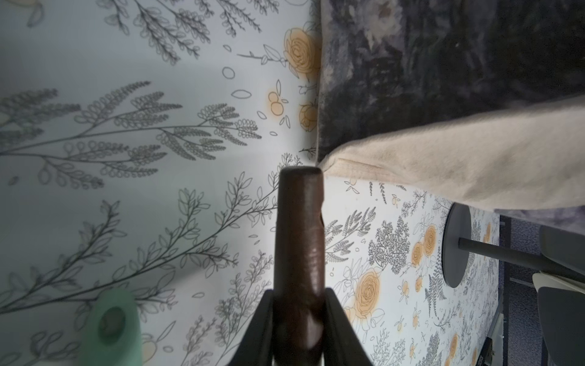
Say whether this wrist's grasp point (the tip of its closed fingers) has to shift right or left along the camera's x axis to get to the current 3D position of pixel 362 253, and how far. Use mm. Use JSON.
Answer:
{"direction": "right", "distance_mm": 60}

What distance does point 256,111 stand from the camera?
118 millimetres

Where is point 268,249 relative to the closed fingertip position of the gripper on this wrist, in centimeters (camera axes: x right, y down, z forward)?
(-1.7, -1.1, 3.2)

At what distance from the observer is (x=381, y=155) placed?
0.431 feet

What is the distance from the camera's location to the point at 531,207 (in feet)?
0.416

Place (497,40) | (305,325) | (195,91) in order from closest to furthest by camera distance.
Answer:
(305,325), (195,91), (497,40)

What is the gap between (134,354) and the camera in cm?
8.3

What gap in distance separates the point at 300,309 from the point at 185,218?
67 mm

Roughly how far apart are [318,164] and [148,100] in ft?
0.297

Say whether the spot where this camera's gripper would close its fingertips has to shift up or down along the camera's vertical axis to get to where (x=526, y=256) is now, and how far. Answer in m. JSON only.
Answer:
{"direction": "down", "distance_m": 0.047}

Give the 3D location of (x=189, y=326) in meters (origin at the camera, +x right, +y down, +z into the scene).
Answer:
(-0.053, 0.067, 0.101)

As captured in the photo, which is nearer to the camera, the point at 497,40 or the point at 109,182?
the point at 109,182

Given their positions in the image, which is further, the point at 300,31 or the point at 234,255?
the point at 300,31

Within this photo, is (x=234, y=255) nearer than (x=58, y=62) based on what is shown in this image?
No

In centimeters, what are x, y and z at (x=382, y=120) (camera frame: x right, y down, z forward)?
(5.4, -3.6, 12.8)

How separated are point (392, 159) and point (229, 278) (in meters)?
0.118

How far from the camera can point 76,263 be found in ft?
0.251

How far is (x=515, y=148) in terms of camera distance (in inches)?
4.62

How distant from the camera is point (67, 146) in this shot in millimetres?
74

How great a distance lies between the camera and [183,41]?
3.73 inches

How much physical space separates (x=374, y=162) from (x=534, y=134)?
82 mm

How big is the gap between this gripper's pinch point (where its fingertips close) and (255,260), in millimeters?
36

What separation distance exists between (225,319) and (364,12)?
18.9 cm

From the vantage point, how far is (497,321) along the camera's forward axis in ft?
2.047

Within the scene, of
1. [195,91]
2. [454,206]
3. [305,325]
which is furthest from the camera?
[454,206]

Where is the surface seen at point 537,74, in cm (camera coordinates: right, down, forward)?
(12.3, -5.1, 10.4)

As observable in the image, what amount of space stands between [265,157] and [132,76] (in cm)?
6.8
